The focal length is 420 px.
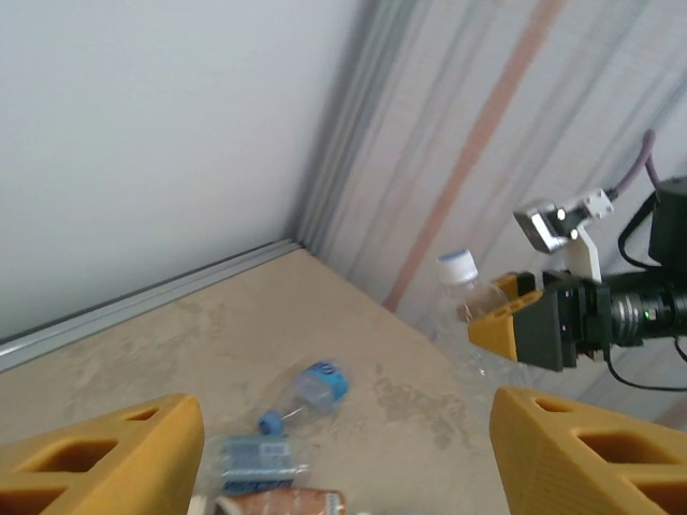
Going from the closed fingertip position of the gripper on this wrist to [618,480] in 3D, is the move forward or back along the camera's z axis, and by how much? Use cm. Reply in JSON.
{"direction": "back", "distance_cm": 3.8}

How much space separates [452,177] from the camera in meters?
0.81

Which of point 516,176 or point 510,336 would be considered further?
point 516,176

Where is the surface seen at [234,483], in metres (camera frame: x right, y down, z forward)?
(-0.112, 0.246, 0.446)

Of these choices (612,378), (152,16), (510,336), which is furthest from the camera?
(612,378)

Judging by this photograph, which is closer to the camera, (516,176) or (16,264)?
(16,264)

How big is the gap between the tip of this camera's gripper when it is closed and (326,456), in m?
0.52

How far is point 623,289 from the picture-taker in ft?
1.06

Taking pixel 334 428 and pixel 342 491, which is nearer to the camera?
pixel 342 491

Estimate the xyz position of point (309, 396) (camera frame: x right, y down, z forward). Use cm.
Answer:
(-4.2, 20.3, 59.8)

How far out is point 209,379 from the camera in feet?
1.94

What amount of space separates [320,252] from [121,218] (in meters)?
0.48

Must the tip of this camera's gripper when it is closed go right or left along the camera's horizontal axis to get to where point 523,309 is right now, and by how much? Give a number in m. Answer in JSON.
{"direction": "right", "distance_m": 0.135}

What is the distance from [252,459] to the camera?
0.46 m

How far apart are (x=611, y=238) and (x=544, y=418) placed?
0.75 meters

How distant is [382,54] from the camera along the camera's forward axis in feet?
2.67

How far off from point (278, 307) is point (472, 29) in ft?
1.96

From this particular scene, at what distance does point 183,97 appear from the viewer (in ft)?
1.97

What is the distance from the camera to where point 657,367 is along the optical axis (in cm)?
69.9

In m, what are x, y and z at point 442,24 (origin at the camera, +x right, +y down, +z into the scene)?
(0.185, -0.412, 0.741)

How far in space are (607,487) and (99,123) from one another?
0.61m

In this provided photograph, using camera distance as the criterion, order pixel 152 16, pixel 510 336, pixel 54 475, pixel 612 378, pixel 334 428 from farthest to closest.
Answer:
1. pixel 612 378
2. pixel 334 428
3. pixel 152 16
4. pixel 510 336
5. pixel 54 475

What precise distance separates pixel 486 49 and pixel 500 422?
2.526ft

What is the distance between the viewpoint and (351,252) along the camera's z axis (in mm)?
977

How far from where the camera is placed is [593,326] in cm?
30.4

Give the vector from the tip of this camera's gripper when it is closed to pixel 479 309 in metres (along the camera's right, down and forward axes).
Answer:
(0.114, 0.011, 0.248)

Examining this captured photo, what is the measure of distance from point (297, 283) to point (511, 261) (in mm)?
416
